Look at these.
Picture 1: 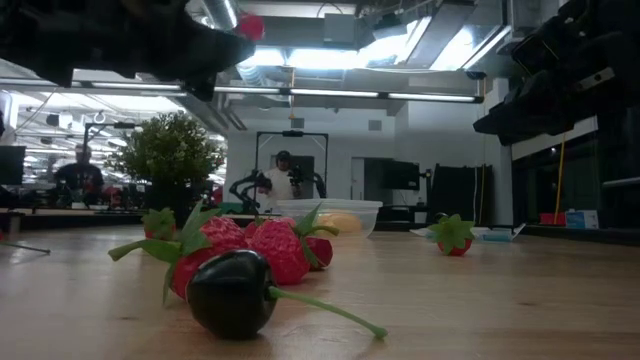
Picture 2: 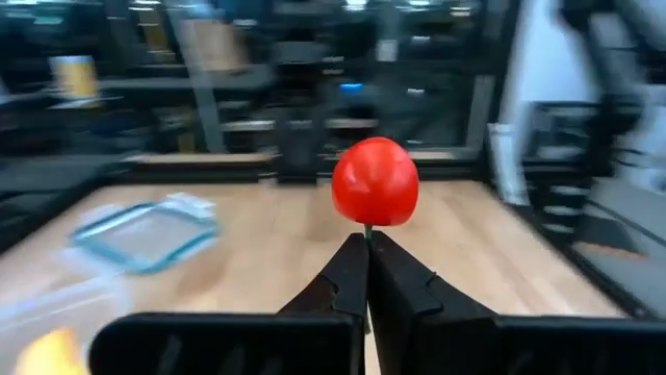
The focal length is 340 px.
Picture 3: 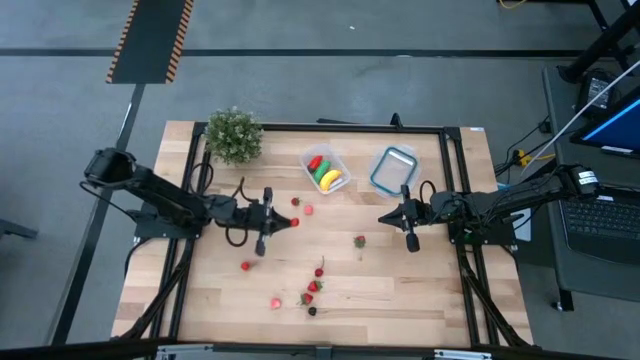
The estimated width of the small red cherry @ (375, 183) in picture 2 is 0.03 m.
